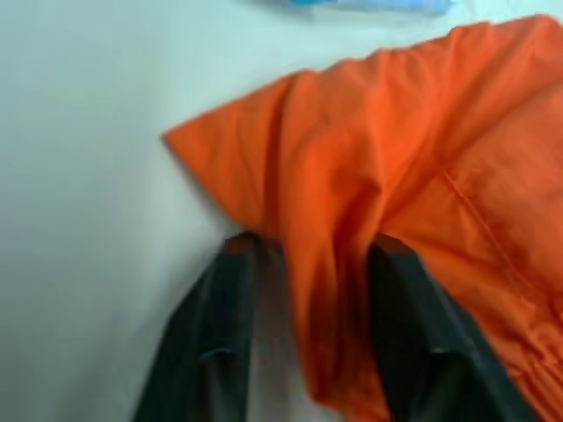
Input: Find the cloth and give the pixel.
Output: (352,265)
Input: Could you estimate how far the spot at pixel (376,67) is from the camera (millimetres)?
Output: roughly 110 mm
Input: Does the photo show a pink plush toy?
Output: no
